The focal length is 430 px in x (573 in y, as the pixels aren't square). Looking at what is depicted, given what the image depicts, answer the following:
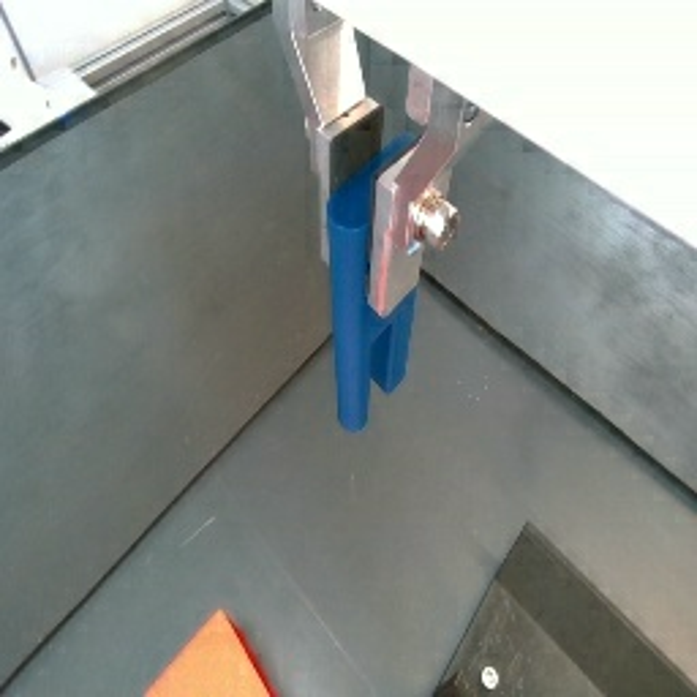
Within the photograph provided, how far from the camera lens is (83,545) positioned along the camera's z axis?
11.91 inches

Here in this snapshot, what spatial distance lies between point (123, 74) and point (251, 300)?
53.4 cm

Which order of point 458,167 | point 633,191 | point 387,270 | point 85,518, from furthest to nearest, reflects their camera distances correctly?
point 458,167, point 85,518, point 387,270, point 633,191

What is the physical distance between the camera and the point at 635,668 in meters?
0.26

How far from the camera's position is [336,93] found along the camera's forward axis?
125 millimetres

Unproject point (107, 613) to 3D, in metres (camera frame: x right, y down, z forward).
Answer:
(-0.169, 0.143, 0.306)

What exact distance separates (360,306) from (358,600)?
0.22 meters

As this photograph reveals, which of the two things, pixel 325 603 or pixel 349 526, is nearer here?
pixel 325 603

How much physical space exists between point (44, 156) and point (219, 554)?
242 mm

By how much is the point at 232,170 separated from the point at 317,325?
12.5 cm

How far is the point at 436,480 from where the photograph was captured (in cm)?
34.8

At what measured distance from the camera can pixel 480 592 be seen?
310mm

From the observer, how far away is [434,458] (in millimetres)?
357

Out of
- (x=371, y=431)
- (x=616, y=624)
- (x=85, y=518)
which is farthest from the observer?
(x=371, y=431)

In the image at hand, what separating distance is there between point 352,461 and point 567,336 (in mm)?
206

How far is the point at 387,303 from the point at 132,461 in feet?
0.85

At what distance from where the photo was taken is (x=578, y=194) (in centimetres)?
37.0

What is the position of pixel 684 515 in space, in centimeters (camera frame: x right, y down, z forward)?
(27.1, 9.7, 33.2)

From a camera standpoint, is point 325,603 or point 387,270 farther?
point 325,603

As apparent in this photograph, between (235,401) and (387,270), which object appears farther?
(235,401)

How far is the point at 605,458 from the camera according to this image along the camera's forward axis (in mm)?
355

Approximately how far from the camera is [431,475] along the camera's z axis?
1.150ft

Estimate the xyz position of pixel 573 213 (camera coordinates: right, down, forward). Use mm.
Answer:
(204, -91, 371)
